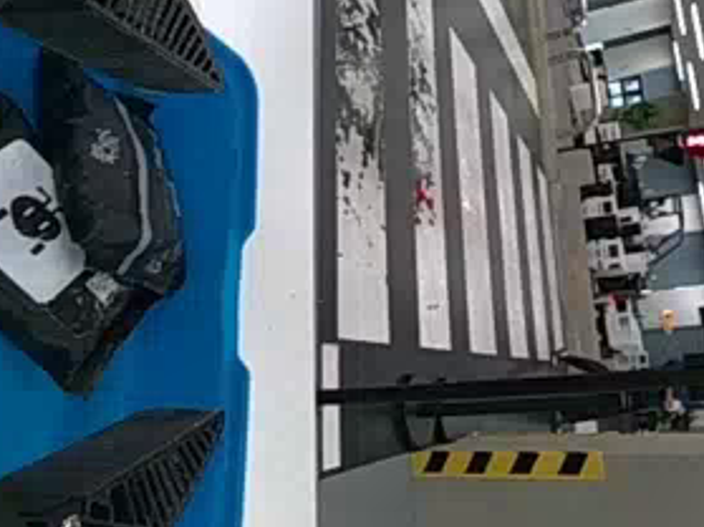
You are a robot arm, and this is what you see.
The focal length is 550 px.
(1) I'd like the distance from the camera to the packages at pixel (114, 175). Report lengths in feet.
Solution: about 1.0 feet
(2) Distance from camera: which is greater, point (384, 432) or point (74, 170)?
Solution: point (384, 432)
(3) What is the distance between the camera and point (700, 498) (feet)?
Solution: about 6.0 feet
(4) Tell me the distance from the viewpoint to point (357, 132). Report lengths in feet.
Solution: about 7.7 feet
(5) What's the distance from my viewpoint to point (412, 276) (feet)?
Solution: about 8.7 feet
(6) Tell me the distance from the viewpoint to point (382, 281). Report lengths in feet.
Solution: about 7.8 feet
(7) please estimate depth for point (157, 366)
Report lengths in feet.
Solution: about 1.1 feet
